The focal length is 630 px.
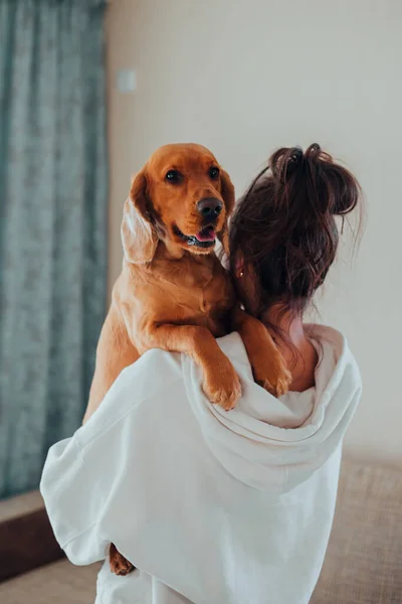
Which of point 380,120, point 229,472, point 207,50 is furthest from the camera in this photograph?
point 207,50

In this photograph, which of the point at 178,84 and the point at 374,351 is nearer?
the point at 374,351

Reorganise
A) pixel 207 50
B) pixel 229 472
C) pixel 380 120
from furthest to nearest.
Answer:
1. pixel 207 50
2. pixel 380 120
3. pixel 229 472

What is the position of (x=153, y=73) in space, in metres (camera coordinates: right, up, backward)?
(-0.20, 0.98, -2.68)

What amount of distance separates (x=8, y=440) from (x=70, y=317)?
1.86 ft

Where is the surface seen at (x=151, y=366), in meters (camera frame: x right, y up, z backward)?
(-0.08, -0.10, -0.96)

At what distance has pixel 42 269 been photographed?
258 centimetres

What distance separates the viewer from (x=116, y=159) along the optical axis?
113 inches

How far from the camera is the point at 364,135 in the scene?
79.7 inches

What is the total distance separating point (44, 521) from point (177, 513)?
149 cm

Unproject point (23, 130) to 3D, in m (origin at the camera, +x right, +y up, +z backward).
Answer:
(-0.70, 0.68, -2.48)

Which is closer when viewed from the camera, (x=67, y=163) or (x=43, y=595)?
(x=43, y=595)

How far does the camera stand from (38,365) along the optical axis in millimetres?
2576

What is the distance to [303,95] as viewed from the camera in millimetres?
2164

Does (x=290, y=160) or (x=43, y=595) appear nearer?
(x=290, y=160)

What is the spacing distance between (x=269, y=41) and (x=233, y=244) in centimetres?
139

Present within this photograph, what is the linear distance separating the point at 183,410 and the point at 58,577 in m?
1.60

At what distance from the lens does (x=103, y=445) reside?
0.98 meters

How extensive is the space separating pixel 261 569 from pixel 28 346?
5.78ft

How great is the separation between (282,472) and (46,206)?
75.4 inches

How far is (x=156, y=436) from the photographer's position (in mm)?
942

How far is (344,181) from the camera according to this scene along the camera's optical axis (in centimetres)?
107

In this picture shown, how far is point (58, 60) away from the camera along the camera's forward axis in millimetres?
2633
